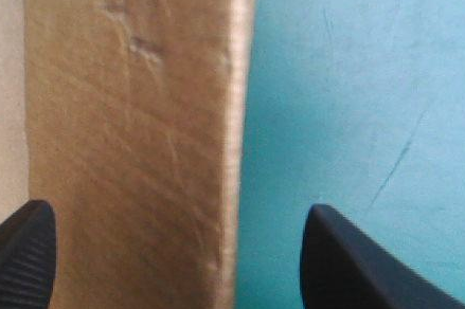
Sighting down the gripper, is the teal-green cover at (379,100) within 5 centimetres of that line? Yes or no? No
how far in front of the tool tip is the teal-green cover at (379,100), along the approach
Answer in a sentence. For the fingertips to be even with the teal-green cover at (379,100), the arm must advance 76 millimetres.
